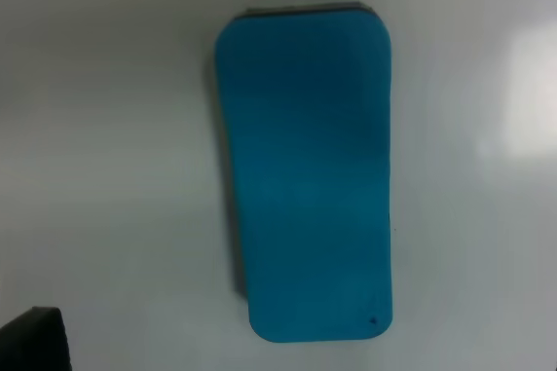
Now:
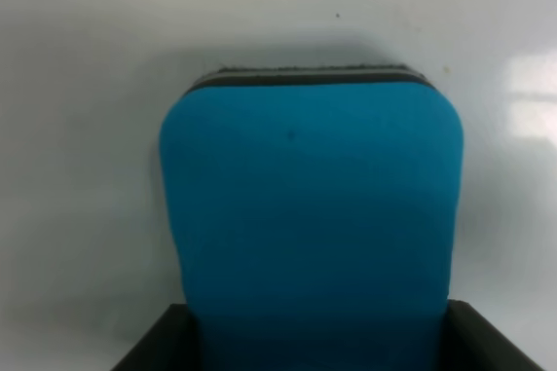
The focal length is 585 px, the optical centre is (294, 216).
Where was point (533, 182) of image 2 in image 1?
[457, 118]
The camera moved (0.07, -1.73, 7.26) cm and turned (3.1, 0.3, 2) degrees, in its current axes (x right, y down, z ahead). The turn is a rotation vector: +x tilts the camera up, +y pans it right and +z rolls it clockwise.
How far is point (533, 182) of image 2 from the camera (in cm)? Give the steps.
Same point in image 1: (457, 118)
Lens distortion: small
With the camera's turn undone = (457, 118) rotated by (-3.1, -0.3, -2) degrees = (450, 145)
Disparity in x = 450 − 533 = -83 px
Pixels from centre = 450 − 294 = 156 px
Depth = (focal length × move right − pixels from centre × move ahead) / disparity = (585 × 0.07 − 156 × 7.26) / (-83) = (40.95 − 1132.56) / (-83) = -1091.61 / (-83) = 13.2 cm
